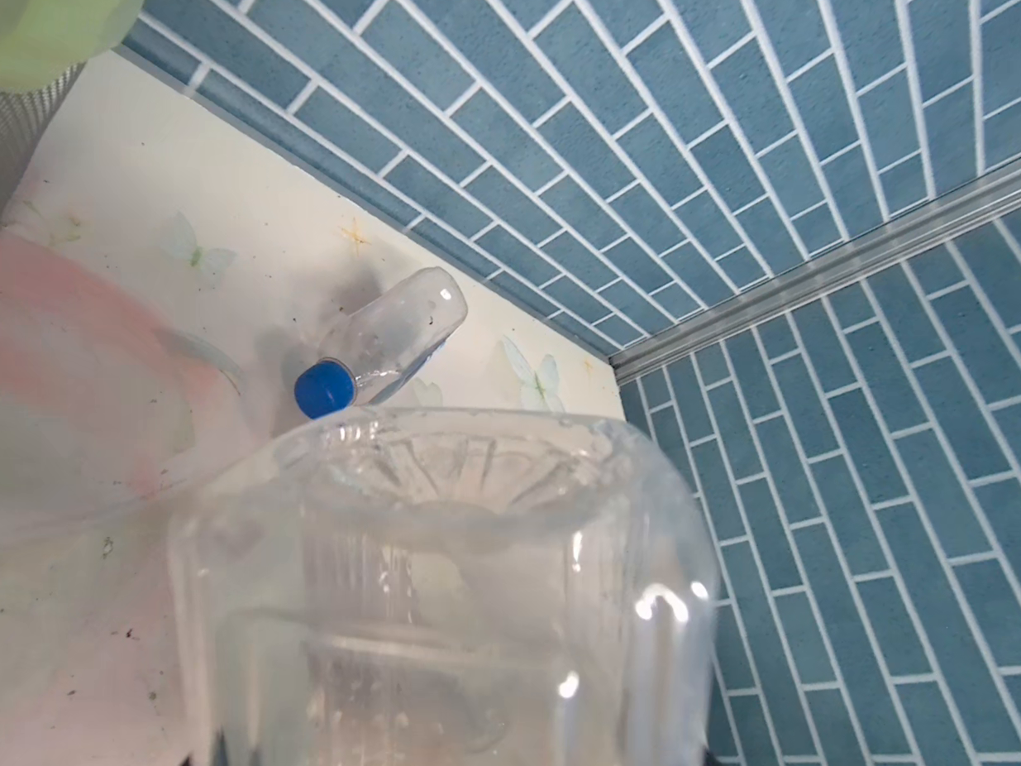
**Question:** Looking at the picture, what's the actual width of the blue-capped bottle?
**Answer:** 5.3 cm

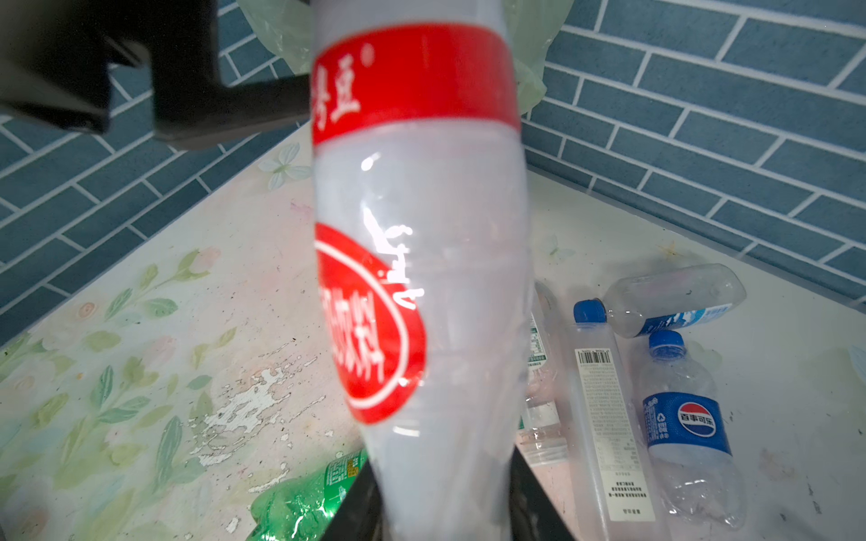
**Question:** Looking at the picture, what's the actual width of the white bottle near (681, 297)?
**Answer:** 5.7 cm

